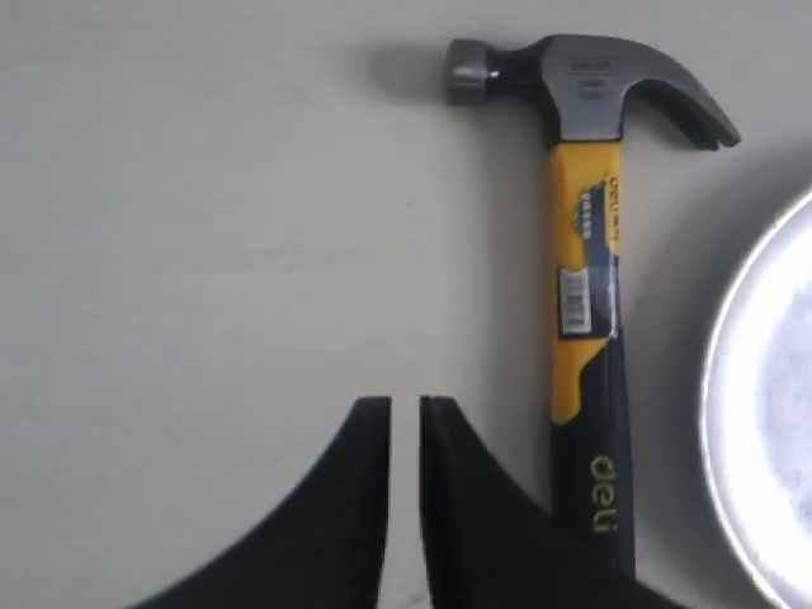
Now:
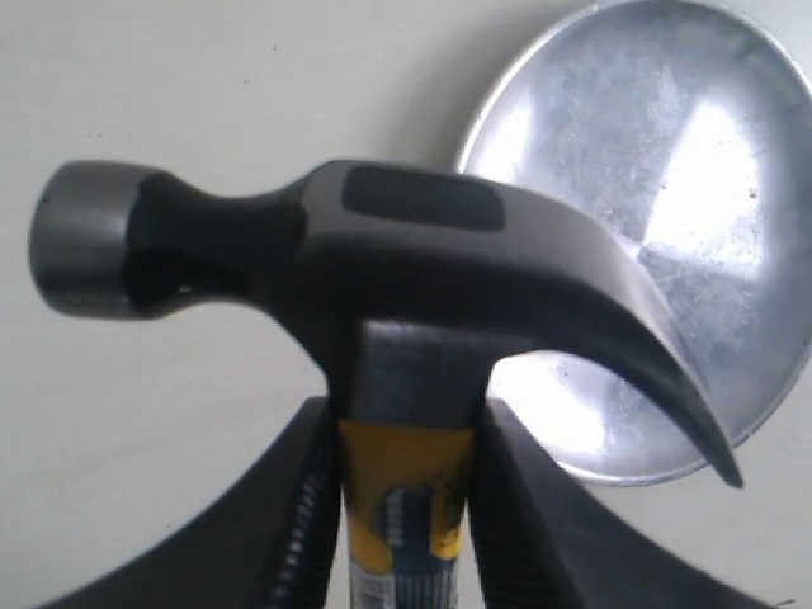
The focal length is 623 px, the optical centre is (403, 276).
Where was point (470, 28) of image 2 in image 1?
[783, 146]
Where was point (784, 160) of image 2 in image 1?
out of view
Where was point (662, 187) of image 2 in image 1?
out of view
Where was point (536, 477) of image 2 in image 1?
on the gripper
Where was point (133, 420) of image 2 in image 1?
[400, 415]
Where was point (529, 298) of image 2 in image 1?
moved
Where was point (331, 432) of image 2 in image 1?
on the gripper
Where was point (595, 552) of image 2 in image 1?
on the gripper
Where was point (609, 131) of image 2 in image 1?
out of view
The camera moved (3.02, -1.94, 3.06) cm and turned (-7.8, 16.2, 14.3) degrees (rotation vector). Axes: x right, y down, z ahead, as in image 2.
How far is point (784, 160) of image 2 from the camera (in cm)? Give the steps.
Match in image 1: out of view, so can't triangulate
Depth by eye ≈ 28.1 cm
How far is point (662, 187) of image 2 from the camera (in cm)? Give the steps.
Match in image 1: out of view, so can't triangulate
Depth by eye ≈ 27.2 cm
